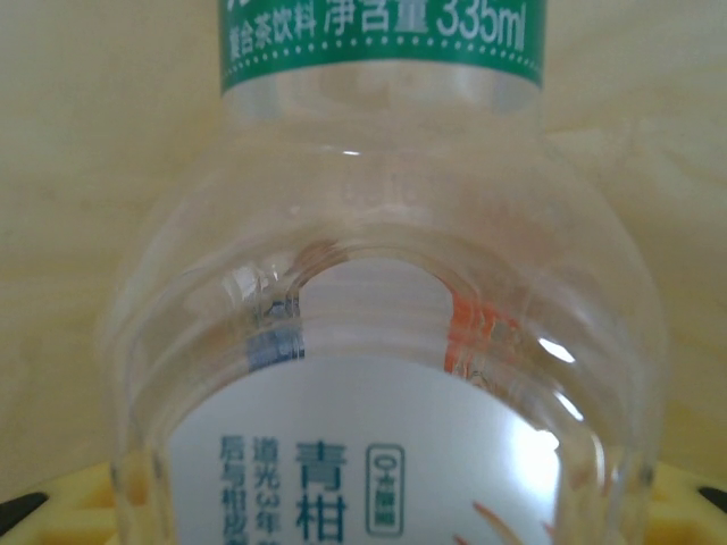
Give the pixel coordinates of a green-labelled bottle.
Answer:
[375, 284]

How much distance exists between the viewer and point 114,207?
309mm

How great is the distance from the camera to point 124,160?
32.4 cm

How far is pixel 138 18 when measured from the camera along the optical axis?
318 mm

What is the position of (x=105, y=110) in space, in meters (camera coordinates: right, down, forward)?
(-0.189, -0.122, 0.330)

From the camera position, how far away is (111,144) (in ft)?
1.08

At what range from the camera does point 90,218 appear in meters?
0.31

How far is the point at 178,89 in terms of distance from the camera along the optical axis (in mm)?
327

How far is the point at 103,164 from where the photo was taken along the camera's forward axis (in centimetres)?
32.0

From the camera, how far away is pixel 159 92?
1.083ft
